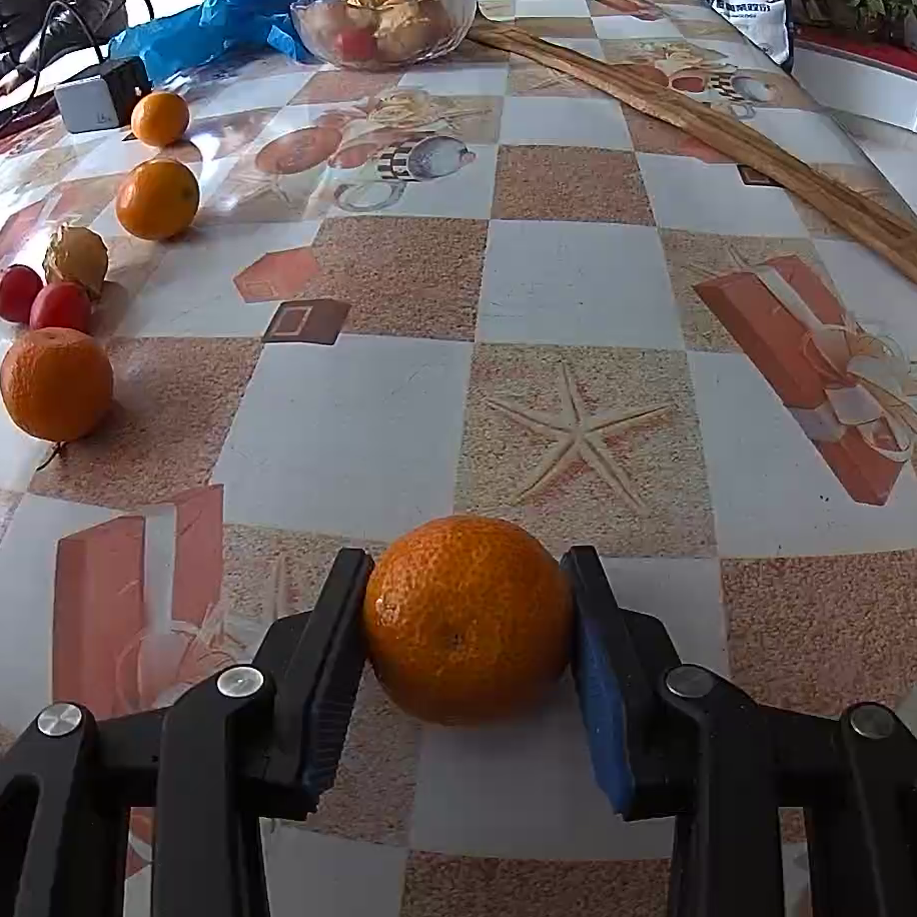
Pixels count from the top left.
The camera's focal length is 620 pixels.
**From the camera, how far is the table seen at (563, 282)?**
19.1 cm

**I'm about to grab the orange. How wide is it?**
3.4 cm

